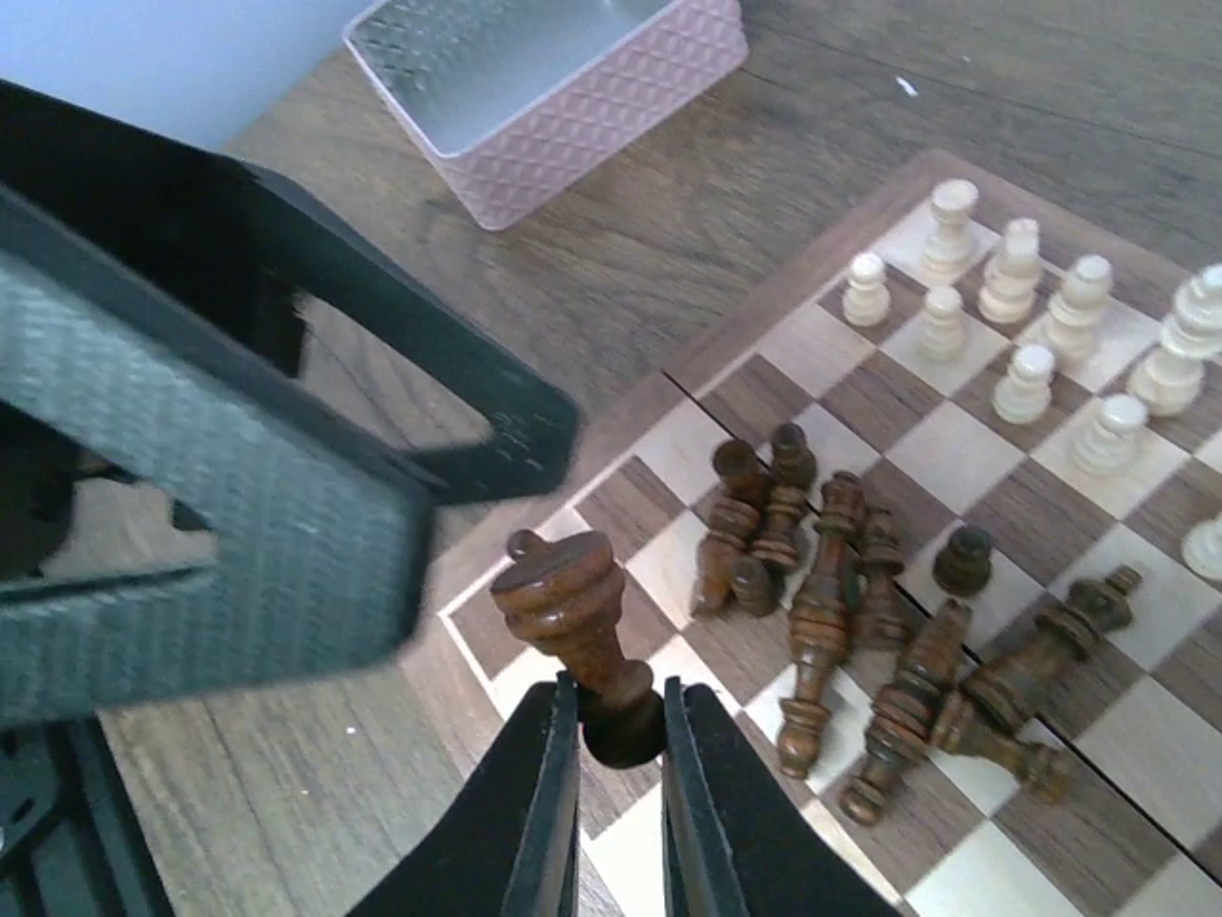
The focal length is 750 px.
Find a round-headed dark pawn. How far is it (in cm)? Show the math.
Location: (965, 562)
Edge pixels: (944, 547), (990, 577)
Apparent size = √((990 − 944)² + (577 − 547)²) = 55 px
Physical size ≈ 1.6 cm
Distance from the camera = focal length × physical size / apparent size = 750 × 1.6 / 55 = 21.8 cm
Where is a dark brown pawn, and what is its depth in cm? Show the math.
Location: (905, 705)
Edge pixels: (863, 822), (949, 601)
Apparent size = √((949 − 863)² + (822 − 601)²) = 237 px
Physical size ≈ 6.2 cm
Distance from the camera = focal length × physical size / apparent size = 750 × 6.2 / 237 = 19.6 cm
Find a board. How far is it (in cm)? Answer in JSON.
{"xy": [965, 841], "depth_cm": 19.0}
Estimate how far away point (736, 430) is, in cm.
26.4
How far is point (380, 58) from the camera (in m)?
0.459
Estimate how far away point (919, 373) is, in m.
0.252
